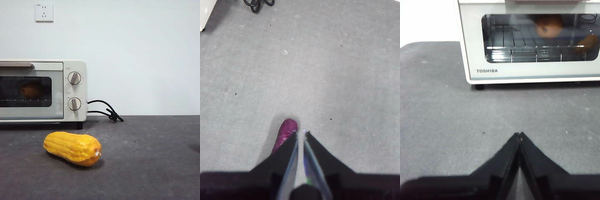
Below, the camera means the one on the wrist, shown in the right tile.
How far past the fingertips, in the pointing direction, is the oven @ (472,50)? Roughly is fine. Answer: 10 in more.
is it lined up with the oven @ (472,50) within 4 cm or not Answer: no
